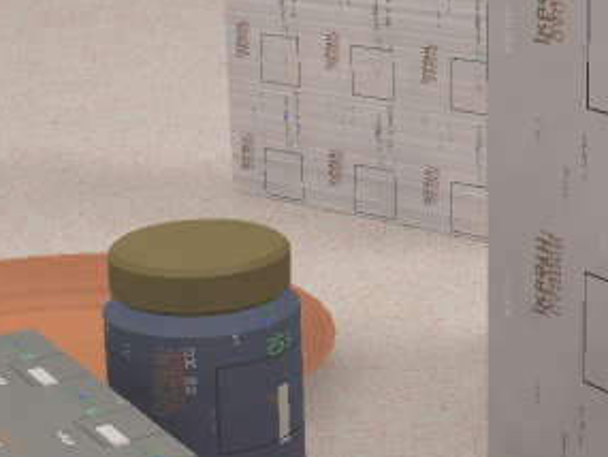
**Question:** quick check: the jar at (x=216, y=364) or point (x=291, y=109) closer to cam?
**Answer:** the jar at (x=216, y=364)

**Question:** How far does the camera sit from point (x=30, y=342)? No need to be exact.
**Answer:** about 58 centimetres

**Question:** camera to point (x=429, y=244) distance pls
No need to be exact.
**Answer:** about 92 centimetres

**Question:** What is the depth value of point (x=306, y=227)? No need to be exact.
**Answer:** about 96 centimetres

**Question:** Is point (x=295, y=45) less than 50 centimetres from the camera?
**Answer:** no

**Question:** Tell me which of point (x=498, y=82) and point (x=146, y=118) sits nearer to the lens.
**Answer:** point (x=498, y=82)

